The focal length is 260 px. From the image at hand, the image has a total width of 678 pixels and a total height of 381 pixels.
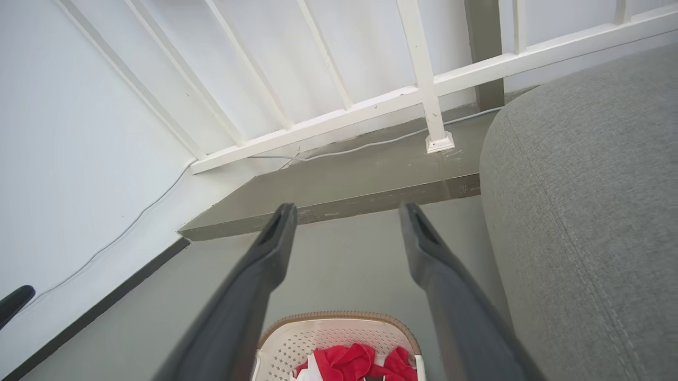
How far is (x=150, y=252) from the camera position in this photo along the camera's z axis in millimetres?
1006

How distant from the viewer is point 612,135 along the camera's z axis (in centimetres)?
21.8

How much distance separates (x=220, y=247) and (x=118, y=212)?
37.3cm

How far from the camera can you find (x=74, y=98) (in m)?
0.724

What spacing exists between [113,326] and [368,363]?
984 millimetres

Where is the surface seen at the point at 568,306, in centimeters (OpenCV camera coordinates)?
(16.7, 8.6, 18.4)

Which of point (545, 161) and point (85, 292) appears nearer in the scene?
point (545, 161)

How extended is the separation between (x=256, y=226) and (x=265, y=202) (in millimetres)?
91

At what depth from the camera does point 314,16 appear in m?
0.572

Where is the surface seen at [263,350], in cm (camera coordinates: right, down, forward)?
(-13.3, 28.1, 44.7)

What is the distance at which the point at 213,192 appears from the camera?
104.9 cm

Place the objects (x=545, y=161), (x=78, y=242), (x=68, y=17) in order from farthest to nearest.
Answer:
1. (x=78, y=242)
2. (x=68, y=17)
3. (x=545, y=161)

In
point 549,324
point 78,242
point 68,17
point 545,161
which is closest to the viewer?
point 549,324

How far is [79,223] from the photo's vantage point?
0.846 m

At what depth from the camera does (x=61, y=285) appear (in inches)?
34.66

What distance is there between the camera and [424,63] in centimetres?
59.2

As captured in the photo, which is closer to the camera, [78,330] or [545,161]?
[545,161]

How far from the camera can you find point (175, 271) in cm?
97.6

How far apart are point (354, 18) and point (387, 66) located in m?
0.177

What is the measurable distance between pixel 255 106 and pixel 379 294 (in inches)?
32.98

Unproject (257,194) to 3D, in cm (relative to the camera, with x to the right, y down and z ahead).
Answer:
(-31.2, 2.0, 98.6)

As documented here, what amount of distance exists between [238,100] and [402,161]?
694 millimetres

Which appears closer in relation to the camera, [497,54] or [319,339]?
[319,339]
